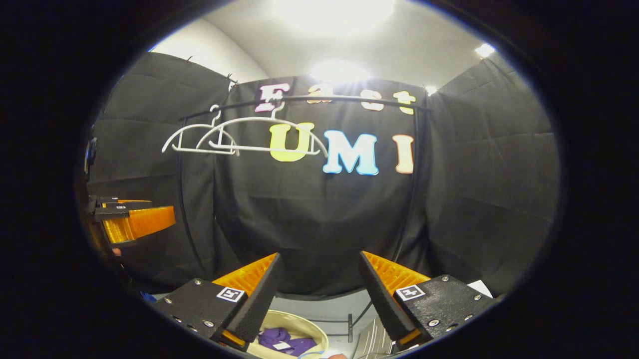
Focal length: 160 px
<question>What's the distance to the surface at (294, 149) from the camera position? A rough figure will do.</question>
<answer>Estimated at 1.04 m.</answer>
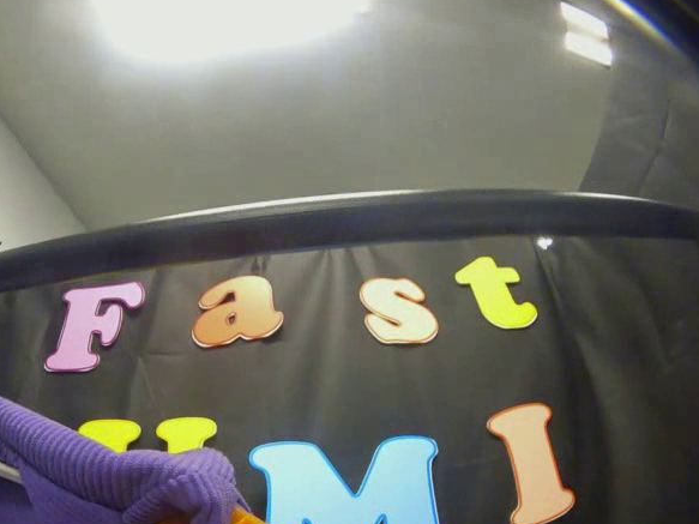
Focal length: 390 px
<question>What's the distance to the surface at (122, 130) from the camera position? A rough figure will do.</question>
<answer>Estimated at 1.85 m.</answer>
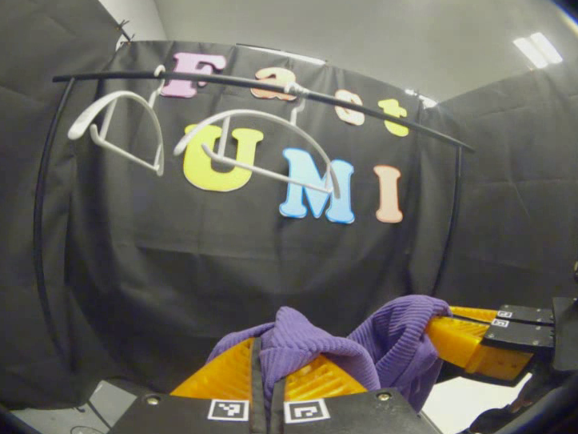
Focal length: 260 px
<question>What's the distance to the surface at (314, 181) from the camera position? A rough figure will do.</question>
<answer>Estimated at 1.01 m.</answer>
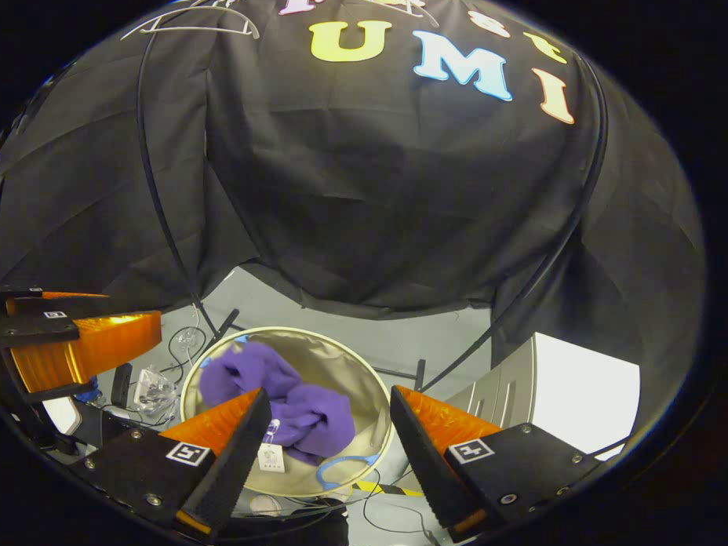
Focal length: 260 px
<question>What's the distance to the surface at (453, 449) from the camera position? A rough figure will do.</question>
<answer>Estimated at 0.07 m.</answer>
